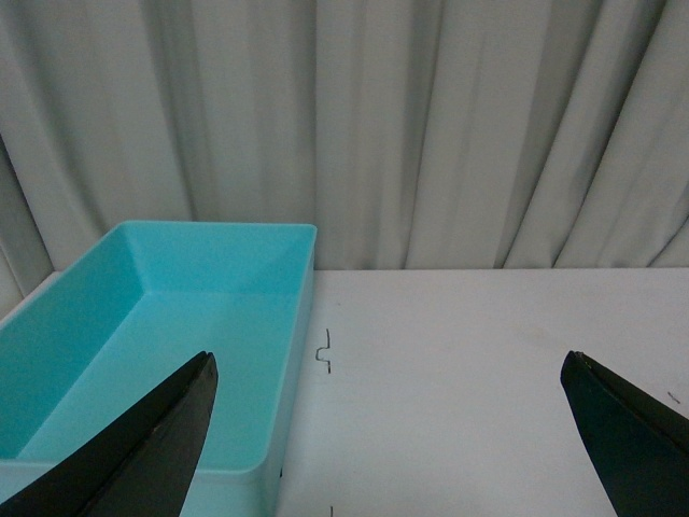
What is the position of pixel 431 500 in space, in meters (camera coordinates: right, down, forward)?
(0.067, 0.182, 0.329)

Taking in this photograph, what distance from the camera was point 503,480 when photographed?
0.34 meters

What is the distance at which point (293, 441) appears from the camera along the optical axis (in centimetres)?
37.0

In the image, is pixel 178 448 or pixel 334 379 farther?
pixel 334 379

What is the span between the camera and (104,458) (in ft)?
0.22

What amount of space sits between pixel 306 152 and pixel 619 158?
37.0 centimetres

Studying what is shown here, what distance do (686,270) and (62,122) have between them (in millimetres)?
856

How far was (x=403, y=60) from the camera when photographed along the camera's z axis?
0.45 meters

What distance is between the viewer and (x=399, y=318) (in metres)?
0.52

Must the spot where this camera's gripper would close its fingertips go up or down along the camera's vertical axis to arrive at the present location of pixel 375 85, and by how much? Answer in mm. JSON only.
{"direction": "up", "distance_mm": 212}

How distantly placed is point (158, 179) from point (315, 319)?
0.816 feet

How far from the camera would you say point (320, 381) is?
0.43 m

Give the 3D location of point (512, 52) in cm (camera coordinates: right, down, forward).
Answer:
(17.4, -21.9, 43.9)

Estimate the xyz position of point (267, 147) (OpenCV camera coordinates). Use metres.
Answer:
(-0.089, -0.136, 0.497)

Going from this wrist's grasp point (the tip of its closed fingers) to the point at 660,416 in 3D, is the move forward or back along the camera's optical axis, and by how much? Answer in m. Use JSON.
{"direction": "back", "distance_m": 0.025}

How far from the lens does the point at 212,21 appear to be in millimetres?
421

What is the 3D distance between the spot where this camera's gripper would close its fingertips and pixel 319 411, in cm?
32.0

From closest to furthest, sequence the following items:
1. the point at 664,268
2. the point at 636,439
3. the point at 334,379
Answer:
the point at 636,439 → the point at 334,379 → the point at 664,268

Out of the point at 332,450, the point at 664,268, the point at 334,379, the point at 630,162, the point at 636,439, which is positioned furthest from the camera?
the point at 664,268

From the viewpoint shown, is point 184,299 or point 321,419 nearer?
point 321,419

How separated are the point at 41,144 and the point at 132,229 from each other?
13.3cm

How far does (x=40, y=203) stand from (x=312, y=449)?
454mm

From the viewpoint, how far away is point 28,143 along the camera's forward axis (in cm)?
48.1

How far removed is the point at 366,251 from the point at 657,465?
1.679 feet

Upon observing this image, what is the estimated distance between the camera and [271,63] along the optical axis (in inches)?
17.54

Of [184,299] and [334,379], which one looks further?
[184,299]

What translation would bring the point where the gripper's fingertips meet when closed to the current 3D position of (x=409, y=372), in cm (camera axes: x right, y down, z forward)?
(5.9, 9.0, 34.3)
